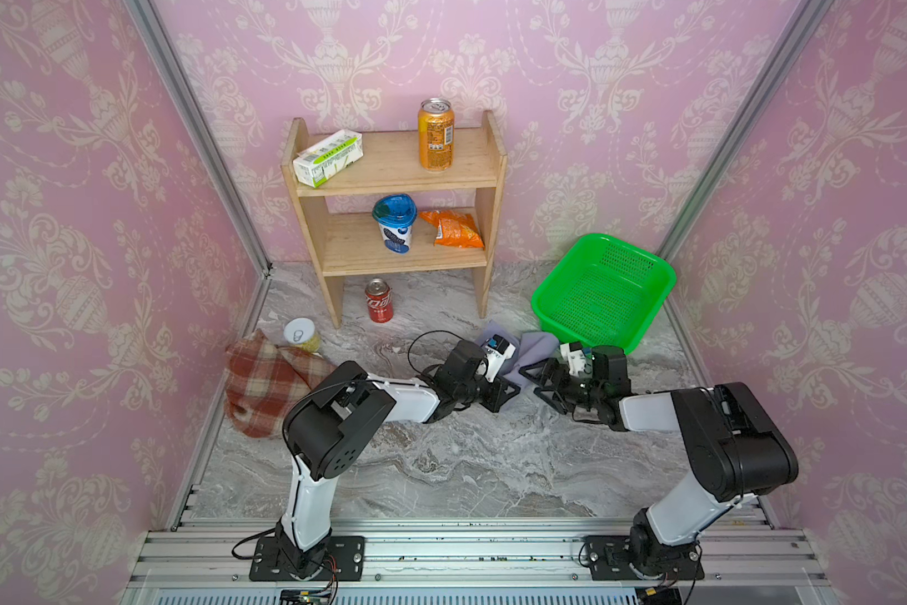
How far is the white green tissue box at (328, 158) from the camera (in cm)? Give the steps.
Physical size ≈ 15.4 cm
Opposite edges: (294, 178), (362, 137)
Size in pixels = √((362 - 294)² + (178 - 137)²) = 79 px
Focal length ≈ 410 px
Distance = focal length · physical size / size in pixels = 410 · 15.4 / 79 = 79.9 cm
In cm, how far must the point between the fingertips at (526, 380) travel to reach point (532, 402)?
5.6
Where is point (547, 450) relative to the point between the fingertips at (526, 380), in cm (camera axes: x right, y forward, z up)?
3.1, -5.9, -13.8
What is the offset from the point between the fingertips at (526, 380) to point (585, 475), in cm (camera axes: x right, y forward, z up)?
10.3, -8.8, -17.9
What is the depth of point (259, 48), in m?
0.81
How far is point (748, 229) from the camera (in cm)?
91.8
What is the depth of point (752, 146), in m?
0.91
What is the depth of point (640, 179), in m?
1.05
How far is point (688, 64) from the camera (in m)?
0.83
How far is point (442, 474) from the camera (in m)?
0.85
